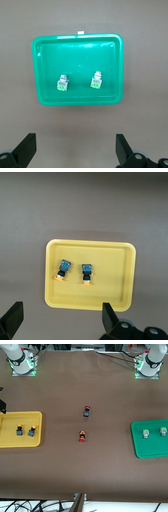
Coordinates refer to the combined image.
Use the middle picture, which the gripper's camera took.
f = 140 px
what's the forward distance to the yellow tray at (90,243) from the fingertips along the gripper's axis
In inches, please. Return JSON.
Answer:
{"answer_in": 13.6}
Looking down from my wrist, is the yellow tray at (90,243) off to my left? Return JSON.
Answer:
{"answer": false}
